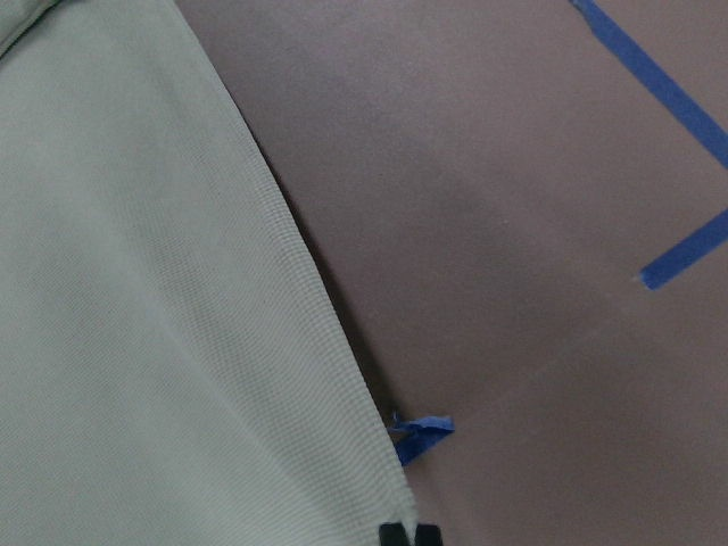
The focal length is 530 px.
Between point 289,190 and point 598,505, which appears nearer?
point 598,505

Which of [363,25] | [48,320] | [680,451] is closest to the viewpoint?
[680,451]

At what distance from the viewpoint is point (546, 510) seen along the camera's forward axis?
21.8cm

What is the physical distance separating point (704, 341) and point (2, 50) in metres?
0.422

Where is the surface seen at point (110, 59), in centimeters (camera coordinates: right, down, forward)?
(-15.0, -12.5, 31.0)

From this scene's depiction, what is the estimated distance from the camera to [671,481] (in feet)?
0.681

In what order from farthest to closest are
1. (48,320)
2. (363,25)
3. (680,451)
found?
(48,320), (363,25), (680,451)

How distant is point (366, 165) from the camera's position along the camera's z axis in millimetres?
260

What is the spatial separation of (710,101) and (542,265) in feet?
0.324

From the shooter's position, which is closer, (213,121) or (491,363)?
(491,363)

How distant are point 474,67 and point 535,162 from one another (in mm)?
56

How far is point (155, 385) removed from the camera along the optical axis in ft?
0.889

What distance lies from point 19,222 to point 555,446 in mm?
315

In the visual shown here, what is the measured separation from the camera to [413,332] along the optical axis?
0.795ft

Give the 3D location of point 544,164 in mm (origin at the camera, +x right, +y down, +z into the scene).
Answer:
(81, -48, 238)

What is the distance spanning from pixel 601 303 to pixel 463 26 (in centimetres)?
14.7

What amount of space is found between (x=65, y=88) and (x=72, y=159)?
0.047 m

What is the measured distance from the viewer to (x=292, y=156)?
10.65 inches

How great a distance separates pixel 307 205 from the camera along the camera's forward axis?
0.868ft

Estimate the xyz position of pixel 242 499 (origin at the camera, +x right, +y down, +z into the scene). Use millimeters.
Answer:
(-56, 104, 239)

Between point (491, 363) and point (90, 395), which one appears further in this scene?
point (90, 395)

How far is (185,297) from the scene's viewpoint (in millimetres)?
271

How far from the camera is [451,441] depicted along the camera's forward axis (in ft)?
0.759
